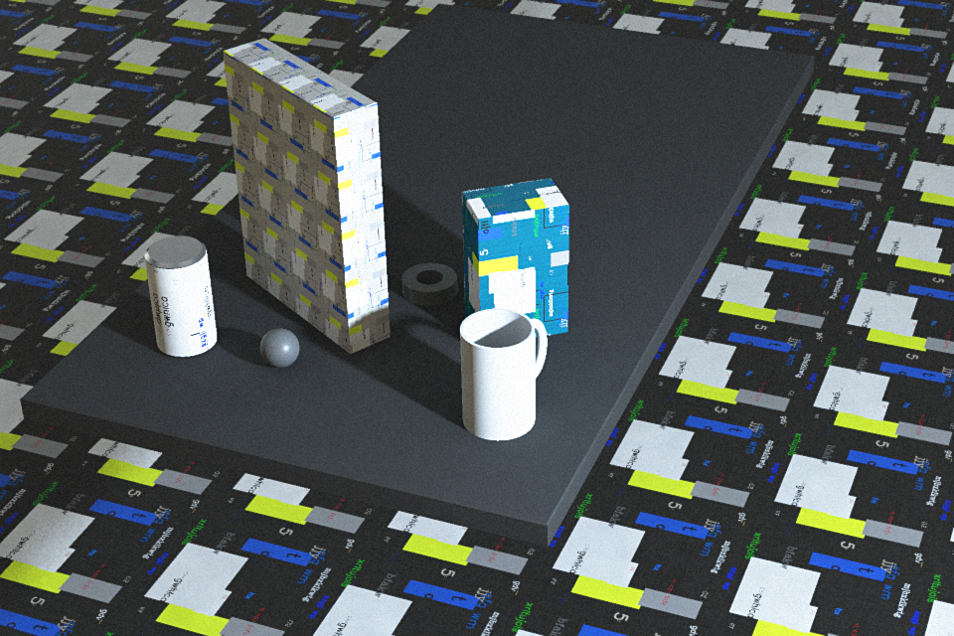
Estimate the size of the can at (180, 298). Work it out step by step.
Real size ≈ 13.3 cm
Endpoints: (173, 237), (188, 357)
Apparent size = √((188 − 173)² + (357 − 237)²) = 121 px
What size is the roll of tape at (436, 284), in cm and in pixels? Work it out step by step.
Real size ≈ 6.2 cm
Endpoints: (402, 284), (456, 284)
Apparent size = 456 − 402 = 54 px
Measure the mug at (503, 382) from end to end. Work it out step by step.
Real size ≈ 13.3 cm
Endpoints: (503, 309), (503, 439)
Apparent size = 439 − 309 = 130 px
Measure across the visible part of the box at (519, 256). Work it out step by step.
Real size ≈ 11.4 cm
Endpoints: (463, 256), (567, 256)
Apparent size = 567 − 463 = 104 px
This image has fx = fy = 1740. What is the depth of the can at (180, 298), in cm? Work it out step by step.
Depth = focal length × real size ÷ apparent size = 1740 × 13.3 ÷ 121 = 191.3 cm
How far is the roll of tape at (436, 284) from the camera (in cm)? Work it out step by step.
Depth = focal length × real size ÷ apparent size = 1740 × 6.2 ÷ 54 = 199.8 cm
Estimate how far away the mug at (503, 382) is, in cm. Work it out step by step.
Depth = focal length × real size ÷ apparent size = 1740 × 13.3 ÷ 130 = 178.0 cm
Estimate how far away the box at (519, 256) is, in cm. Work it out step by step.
Depth = focal length × real size ÷ apparent size = 1740 × 11.4 ÷ 104 = 190.7 cm
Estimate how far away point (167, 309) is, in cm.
187.8
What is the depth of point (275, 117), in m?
1.858
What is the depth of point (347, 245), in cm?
184.3
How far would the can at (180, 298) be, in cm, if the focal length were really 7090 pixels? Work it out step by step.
Depth = focal length × real size ÷ apparent size = 7090 × 13.3 ÷ 121 = 779.3 cm
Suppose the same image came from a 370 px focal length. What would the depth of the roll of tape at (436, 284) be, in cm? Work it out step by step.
Depth = focal length × real size ÷ apparent size = 370 × 6.2 ÷ 54 = 42.5 cm
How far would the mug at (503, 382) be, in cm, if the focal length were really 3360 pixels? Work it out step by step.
Depth = focal length × real size ÷ apparent size = 3360 × 13.3 ÷ 130 = 343.8 cm
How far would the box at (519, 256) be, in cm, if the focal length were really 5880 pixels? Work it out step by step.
Depth = focal length × real size ÷ apparent size = 5880 × 11.4 ÷ 104 = 644.5 cm
